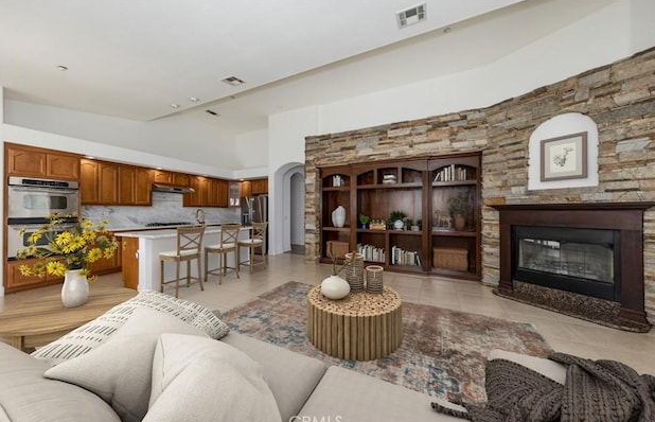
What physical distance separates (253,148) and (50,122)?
4.38 meters

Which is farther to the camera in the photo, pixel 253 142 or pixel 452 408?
pixel 253 142

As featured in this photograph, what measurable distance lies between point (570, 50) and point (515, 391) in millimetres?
4125

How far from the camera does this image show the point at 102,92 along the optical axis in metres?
4.04

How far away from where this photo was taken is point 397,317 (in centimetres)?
199

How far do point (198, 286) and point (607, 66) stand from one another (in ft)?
19.7

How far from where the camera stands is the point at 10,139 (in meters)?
3.66

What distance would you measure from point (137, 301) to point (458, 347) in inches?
94.9

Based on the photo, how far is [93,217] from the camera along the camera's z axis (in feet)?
15.7

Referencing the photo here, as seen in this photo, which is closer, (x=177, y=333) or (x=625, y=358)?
(x=177, y=333)

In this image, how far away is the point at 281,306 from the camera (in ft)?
9.74

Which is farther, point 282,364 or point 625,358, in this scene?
point 625,358

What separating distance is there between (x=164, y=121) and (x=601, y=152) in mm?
8326

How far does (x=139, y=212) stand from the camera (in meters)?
5.58

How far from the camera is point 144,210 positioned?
5.68 meters

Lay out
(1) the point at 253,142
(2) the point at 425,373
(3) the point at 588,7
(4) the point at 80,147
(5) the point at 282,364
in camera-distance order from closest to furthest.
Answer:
1. (5) the point at 282,364
2. (2) the point at 425,373
3. (3) the point at 588,7
4. (4) the point at 80,147
5. (1) the point at 253,142

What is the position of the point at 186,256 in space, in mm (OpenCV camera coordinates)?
(-2049, 655, 3515)

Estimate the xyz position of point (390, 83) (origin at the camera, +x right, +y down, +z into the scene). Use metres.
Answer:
(1.21, -2.43, 4.56)

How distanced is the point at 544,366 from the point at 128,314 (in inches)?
75.8

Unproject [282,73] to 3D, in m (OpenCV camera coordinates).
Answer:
(-0.65, -1.99, 3.51)

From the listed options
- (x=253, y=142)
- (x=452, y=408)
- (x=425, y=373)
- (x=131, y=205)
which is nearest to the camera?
(x=452, y=408)

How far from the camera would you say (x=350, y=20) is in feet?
8.38

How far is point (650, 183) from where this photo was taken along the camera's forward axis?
243 cm
